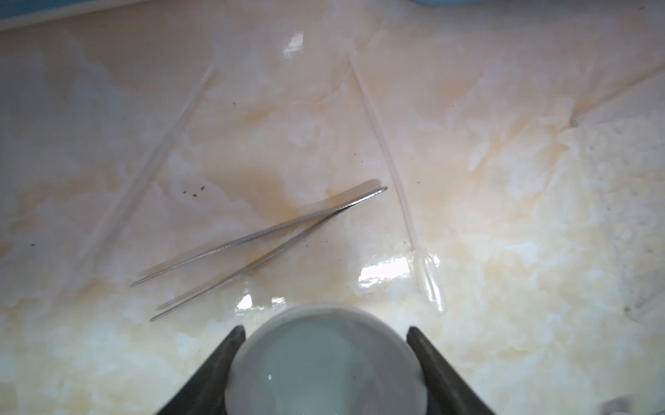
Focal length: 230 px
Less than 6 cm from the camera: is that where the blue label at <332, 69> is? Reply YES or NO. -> No blue label in this image
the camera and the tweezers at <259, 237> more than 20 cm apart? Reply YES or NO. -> NO
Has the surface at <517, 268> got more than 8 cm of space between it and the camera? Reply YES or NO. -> YES
